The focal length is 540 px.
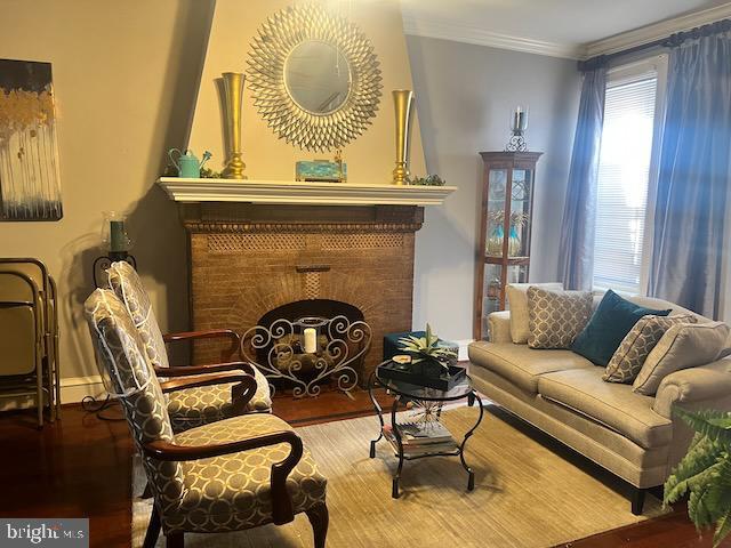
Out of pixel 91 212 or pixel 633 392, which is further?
pixel 91 212

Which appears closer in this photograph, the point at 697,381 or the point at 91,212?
the point at 697,381

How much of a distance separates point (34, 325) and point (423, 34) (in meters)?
3.49

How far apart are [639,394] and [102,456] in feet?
9.33

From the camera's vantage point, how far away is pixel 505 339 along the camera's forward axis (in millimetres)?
3615

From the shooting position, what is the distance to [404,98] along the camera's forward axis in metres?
3.77

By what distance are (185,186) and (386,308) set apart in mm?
1691

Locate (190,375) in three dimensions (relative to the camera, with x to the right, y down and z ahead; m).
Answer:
(-0.83, 0.48, 2.55)

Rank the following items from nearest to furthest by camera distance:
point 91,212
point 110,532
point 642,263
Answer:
point 110,532 < point 91,212 < point 642,263

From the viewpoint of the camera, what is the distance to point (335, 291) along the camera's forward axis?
390 centimetres

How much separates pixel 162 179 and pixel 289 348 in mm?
1447

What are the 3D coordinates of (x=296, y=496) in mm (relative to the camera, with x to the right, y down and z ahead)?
(-240, 772, 1870)

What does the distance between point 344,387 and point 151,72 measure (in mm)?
2571

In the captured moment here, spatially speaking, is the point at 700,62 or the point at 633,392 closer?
the point at 633,392

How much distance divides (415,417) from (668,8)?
338cm

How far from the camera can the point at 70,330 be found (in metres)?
3.63

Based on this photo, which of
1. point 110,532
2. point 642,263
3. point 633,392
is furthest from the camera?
point 642,263

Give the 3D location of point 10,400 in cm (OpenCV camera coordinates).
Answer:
(-230, 82, 349)

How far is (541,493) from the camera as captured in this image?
2627mm

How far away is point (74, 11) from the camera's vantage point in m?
3.37

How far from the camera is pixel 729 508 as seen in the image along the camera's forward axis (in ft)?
4.29

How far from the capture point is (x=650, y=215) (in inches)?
169

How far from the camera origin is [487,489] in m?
2.66
